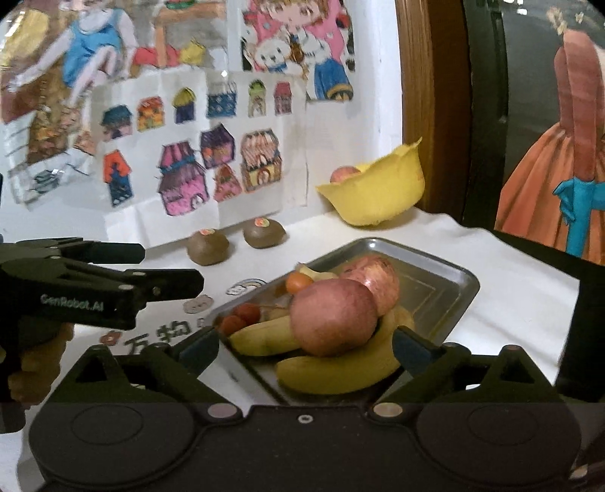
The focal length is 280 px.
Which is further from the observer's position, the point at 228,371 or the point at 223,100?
the point at 223,100

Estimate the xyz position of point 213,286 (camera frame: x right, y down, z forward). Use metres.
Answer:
(-0.124, 0.035, 0.368)

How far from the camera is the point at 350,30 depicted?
0.447 meters

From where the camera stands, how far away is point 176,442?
4.1 cm

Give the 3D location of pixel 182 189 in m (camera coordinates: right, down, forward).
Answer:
(-0.187, -0.108, 0.397)

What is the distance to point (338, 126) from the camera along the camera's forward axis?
0.534 m

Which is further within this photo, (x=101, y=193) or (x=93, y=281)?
(x=101, y=193)

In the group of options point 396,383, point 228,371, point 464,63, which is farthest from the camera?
point 464,63

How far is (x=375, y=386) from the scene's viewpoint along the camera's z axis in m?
0.216

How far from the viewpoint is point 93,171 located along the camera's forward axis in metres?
0.303

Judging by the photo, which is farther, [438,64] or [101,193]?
[438,64]

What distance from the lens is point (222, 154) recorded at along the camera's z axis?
0.410 meters

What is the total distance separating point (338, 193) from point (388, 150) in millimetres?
264

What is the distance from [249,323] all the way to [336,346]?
11.1cm

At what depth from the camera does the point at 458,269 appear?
34.1 centimetres

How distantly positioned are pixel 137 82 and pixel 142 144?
9.5 cm

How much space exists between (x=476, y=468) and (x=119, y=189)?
0.450m

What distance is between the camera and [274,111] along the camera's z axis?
1.441 ft

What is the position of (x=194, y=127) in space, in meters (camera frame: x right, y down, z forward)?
(-0.165, -0.198, 0.367)

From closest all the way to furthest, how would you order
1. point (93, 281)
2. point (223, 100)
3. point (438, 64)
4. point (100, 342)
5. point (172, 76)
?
point (93, 281), point (100, 342), point (172, 76), point (223, 100), point (438, 64)

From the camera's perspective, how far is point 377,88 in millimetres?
548

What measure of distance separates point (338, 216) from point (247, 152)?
8.76 inches

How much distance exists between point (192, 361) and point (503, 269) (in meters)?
0.435
